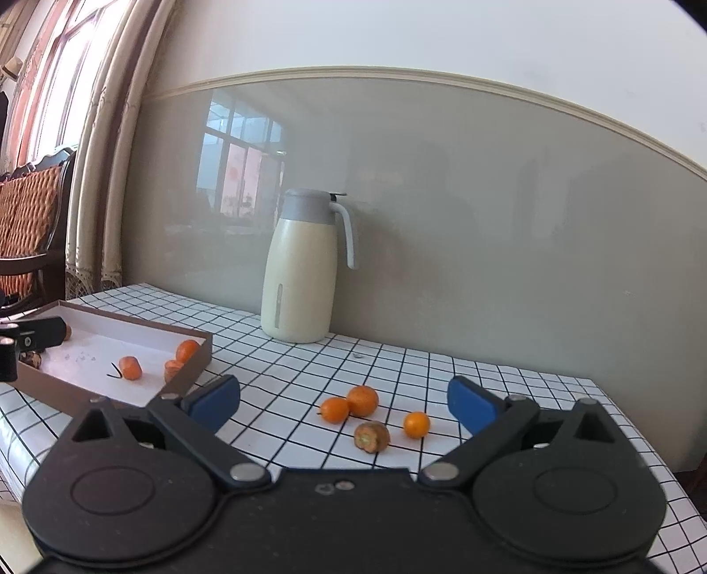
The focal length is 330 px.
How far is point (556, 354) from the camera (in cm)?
58.3
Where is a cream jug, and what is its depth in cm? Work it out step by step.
Location: (301, 274)
Endpoints: (300, 343), (321, 190)
Size in pixels = √((321 − 300)² + (343 − 190)²) = 154 px
True size ≈ 27.3 cm
Depth = focal length × true size / size in pixels = 330 × 27.3 / 154 = 58.5 cm
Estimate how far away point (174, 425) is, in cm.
7.1
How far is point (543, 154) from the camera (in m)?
0.523
